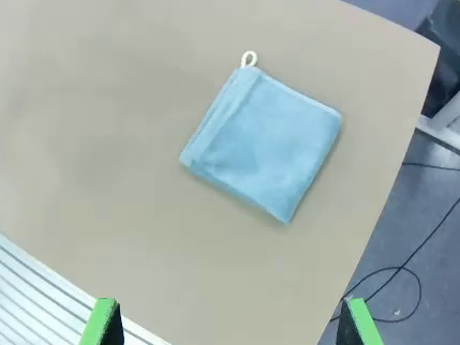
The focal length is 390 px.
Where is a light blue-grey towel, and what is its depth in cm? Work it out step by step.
Pixel: (261, 143)
Endpoints: (208, 111), (317, 170)
Size in pixels = sqrt((317 - 208)^2 + (170 - 111)^2) = 124 px
True size ≈ 18.1 cm
Depth = focal length * true size / size in pixels = 390 * 18.1 / 124 = 56.9 cm
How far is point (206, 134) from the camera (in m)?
0.546
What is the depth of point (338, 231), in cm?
52.4
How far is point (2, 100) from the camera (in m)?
0.635
